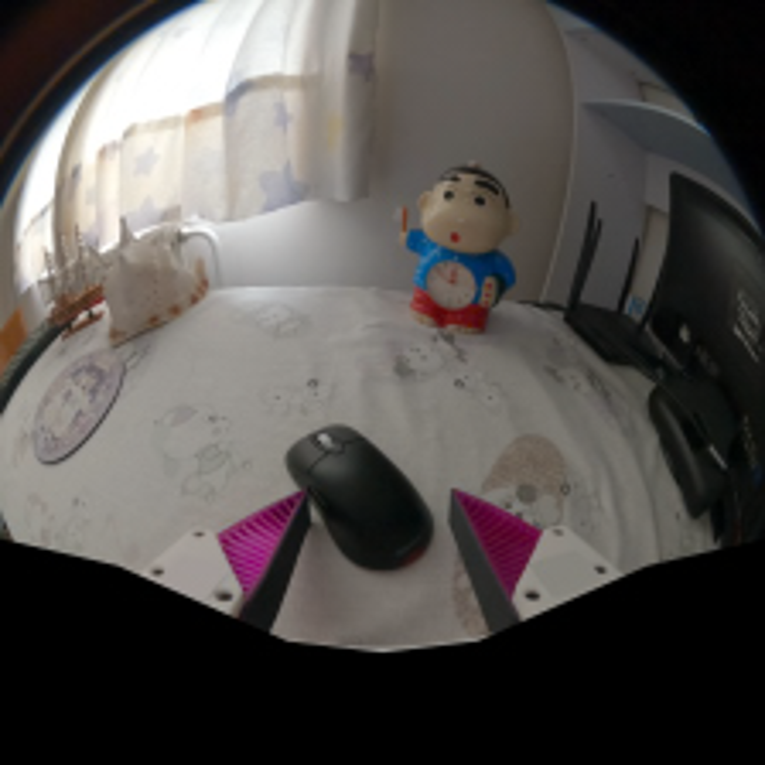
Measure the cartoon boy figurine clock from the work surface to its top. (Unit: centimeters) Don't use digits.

twenty centimetres

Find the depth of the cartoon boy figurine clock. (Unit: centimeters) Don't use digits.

twenty-eight centimetres

